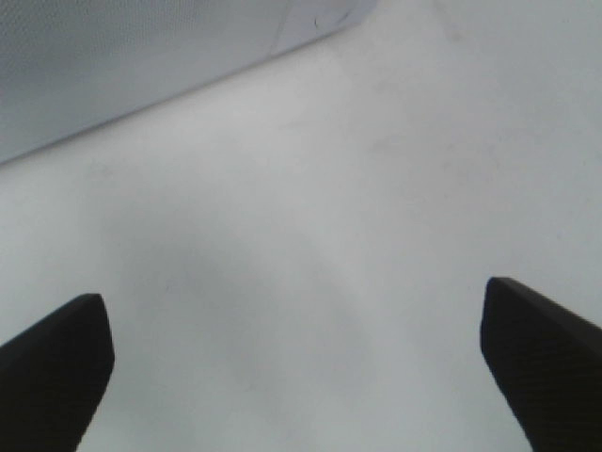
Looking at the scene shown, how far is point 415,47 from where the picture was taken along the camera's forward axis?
377 mm

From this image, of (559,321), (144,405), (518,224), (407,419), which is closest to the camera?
(559,321)

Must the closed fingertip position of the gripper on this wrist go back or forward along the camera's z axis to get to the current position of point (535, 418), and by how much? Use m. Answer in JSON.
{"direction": "back", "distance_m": 0.020}

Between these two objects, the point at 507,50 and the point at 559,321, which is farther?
the point at 507,50

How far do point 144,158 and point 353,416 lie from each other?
20.1cm

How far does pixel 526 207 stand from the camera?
1.200 feet

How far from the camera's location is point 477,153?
36.6 cm

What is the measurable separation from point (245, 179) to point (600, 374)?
9.53 inches

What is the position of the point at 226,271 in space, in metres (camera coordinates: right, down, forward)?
(-0.044, 0.040, 0.281)

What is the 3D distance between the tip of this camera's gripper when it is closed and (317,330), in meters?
0.17

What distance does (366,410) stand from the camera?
0.933 ft

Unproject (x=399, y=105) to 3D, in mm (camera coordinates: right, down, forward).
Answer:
(76, -76, 356)

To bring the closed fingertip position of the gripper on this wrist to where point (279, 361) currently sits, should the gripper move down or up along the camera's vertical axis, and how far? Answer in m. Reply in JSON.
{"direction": "down", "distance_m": 0.061}

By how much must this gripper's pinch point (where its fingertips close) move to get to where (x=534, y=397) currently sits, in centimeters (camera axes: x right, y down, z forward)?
(5.0, 0.9, -2.1)

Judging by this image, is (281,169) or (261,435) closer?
(261,435)

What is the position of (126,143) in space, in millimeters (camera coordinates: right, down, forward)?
(-105, -38, 284)

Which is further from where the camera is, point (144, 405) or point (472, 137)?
point (472, 137)

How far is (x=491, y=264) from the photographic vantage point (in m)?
0.34

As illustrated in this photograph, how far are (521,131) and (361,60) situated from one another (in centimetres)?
14.8

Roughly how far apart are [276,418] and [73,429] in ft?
0.60

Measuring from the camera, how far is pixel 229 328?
0.27m

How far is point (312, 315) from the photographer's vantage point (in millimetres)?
290

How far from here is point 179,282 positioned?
27.1cm

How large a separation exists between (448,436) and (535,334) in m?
0.23

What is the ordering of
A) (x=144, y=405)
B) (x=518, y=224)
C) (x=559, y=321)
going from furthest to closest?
(x=518, y=224) > (x=144, y=405) > (x=559, y=321)

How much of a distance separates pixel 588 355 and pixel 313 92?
0.912 ft

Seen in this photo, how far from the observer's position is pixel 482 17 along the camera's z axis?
410mm
